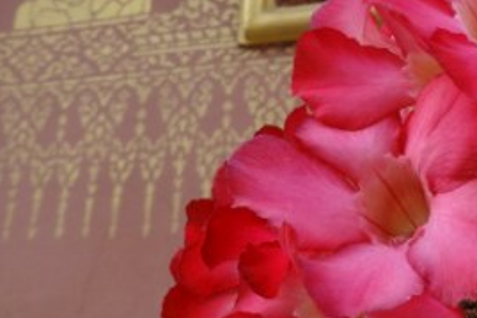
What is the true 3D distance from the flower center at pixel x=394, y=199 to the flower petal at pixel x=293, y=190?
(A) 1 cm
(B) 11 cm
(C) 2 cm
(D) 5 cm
(C)
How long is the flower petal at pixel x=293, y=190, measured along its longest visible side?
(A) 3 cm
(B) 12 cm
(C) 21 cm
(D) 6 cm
(A)
